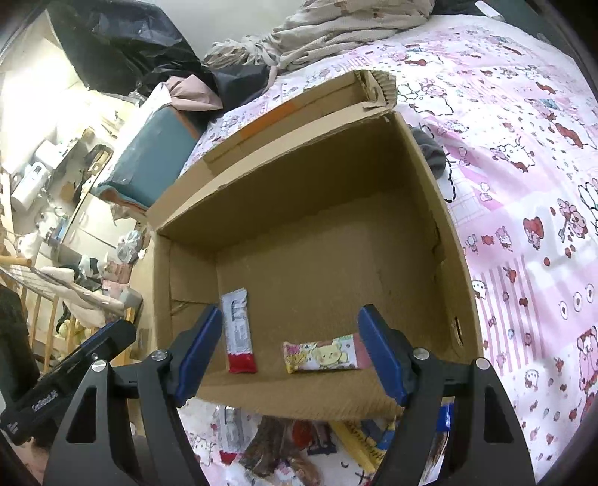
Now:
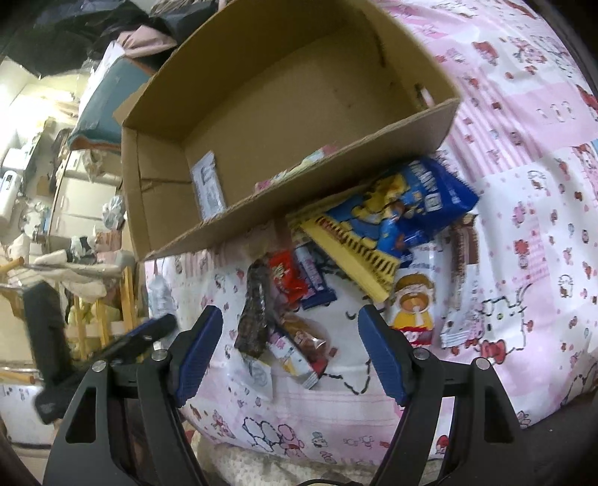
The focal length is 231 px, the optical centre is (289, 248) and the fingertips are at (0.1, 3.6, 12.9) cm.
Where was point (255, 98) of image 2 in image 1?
[298, 247]
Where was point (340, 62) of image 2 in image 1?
[391, 235]
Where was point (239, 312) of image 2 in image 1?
[250, 439]
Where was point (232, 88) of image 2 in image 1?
[275, 224]
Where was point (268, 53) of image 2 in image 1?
[319, 201]
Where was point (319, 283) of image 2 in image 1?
[325, 441]
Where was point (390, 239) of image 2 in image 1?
[387, 443]
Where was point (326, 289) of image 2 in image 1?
[329, 446]
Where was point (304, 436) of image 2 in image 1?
out of view
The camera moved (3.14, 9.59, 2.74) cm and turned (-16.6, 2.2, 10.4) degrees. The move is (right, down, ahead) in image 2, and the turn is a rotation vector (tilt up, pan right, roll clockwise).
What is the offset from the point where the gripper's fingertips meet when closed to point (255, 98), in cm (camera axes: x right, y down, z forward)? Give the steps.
Match in image 1: (298, 247)
Lens distortion: too large to triangulate
Depth: about 22.0 cm
Right of the camera: about -3.9 cm
Down from the camera: about -17.0 cm
Offset = (right, down, depth) - fingertips = (-3.9, -17.0, 22.0) - (0.1, 3.6, 12.9) = (-4.0, -20.6, 9.1) cm
Between the fingers? no
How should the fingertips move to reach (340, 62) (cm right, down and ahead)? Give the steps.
Match in image 1: (391, 235)
Lens distortion: too large to triangulate
Depth: about 17.0 cm
Right of the camera: about 5.0 cm
Down from the camera: about -18.6 cm
Offset = (right, down, depth) - fingertips = (5.0, -18.6, 17.0) - (0.1, 3.6, 12.9) = (4.9, -22.2, 4.1) cm
Between the fingers? no
